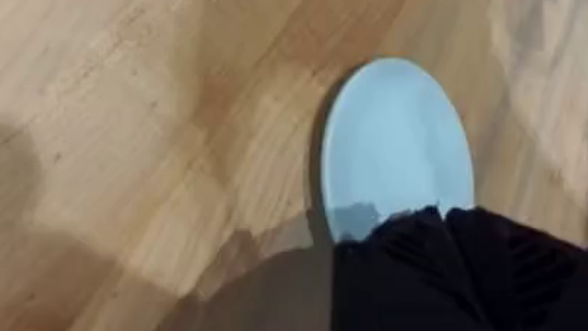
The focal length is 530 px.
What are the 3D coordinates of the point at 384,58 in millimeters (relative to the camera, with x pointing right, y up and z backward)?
(44, 52, -258)

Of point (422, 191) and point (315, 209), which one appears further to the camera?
point (422, 191)

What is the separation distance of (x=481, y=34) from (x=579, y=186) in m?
0.177

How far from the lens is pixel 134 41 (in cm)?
17.1

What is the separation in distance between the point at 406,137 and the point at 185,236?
125 mm

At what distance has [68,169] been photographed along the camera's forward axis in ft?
0.502

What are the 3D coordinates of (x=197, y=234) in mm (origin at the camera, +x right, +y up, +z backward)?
(-32, -23, -178)

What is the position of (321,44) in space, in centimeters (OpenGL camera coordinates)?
(1.2, 5.1, -22.9)

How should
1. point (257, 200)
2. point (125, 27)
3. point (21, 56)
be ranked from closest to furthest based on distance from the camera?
1. point (21, 56)
2. point (125, 27)
3. point (257, 200)

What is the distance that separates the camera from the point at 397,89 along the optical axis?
25.1 centimetres

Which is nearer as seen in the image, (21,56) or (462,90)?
(21,56)

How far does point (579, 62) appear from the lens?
0.448m

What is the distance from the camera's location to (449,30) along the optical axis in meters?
0.302

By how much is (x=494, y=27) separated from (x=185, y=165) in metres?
0.249

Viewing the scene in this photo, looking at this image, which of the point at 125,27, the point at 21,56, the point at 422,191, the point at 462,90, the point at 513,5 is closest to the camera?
the point at 21,56

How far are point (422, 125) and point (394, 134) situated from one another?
0.024 m

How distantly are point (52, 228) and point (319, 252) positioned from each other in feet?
0.337

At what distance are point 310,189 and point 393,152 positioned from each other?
0.052 m

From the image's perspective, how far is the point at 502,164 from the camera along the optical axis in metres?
0.332

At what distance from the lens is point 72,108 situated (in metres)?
0.156

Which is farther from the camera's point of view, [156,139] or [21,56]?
[156,139]

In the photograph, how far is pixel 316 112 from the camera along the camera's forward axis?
0.730 feet

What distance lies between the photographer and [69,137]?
0.505 ft
